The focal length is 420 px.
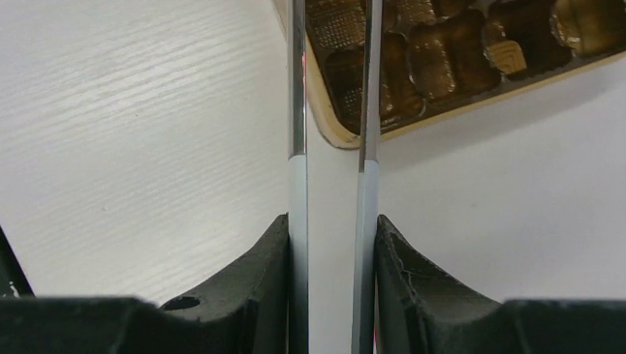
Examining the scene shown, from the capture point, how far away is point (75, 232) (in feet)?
0.784

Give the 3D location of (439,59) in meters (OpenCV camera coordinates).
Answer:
(0.066, -0.061, 0.213)

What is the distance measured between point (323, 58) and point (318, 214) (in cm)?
9.0

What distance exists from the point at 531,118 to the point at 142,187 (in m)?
0.241

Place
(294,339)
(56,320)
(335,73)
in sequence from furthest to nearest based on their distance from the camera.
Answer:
(335,73), (294,339), (56,320)

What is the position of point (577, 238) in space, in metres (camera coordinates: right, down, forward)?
(0.173, 0.040, 0.263)

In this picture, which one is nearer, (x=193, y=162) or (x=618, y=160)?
(x=193, y=162)

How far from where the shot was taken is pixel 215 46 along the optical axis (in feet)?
0.803

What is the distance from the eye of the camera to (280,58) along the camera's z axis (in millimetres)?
248

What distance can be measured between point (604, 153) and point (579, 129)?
0.080 ft

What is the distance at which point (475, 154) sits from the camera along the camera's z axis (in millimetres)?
257

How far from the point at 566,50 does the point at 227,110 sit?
187 mm

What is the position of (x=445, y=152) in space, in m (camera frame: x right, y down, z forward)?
(0.082, -0.015, 0.256)

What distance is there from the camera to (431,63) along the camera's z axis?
213 millimetres

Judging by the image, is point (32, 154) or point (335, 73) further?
point (32, 154)

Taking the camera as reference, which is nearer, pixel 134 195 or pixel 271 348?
pixel 271 348

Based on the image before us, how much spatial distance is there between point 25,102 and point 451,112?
22.8cm

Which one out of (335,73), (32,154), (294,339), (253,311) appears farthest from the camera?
(32,154)

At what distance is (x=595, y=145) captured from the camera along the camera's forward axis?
0.264 metres

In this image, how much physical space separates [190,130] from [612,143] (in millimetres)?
270

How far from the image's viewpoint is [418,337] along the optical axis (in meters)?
0.056

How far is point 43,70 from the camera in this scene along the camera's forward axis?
0.238 metres

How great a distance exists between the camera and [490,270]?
0.258m
